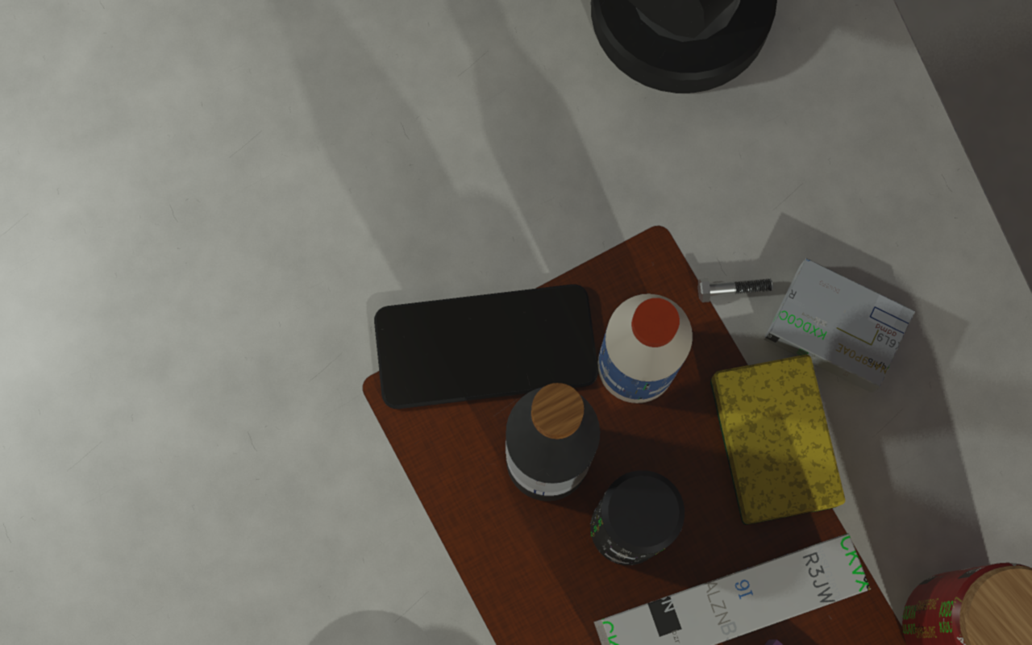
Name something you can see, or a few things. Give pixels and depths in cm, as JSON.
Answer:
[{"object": "sponge", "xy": [776, 439], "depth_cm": 103.7}, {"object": "phone", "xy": [484, 346], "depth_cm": 107.0}]

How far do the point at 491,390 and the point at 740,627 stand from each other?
9.83 inches

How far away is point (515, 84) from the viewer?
1.12 metres

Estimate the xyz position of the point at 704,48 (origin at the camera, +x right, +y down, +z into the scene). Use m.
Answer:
(0.142, -0.206, 1.094)

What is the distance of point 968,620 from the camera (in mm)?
896

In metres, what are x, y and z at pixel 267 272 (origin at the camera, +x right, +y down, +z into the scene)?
(-0.186, -0.037, 1.090)

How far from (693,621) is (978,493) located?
0.25 metres

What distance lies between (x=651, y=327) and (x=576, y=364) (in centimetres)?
14.6

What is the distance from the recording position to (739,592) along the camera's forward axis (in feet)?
3.13

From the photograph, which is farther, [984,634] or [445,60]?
[445,60]

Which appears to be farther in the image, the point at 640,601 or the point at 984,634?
the point at 640,601

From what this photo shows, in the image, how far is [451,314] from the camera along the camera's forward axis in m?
1.07

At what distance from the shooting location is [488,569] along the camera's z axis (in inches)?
41.05

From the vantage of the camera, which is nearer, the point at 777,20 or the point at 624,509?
the point at 624,509

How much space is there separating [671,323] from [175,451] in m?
0.38

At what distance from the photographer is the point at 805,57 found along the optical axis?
1.13 metres

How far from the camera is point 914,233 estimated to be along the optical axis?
1.10 m

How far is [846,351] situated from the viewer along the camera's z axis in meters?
1.05
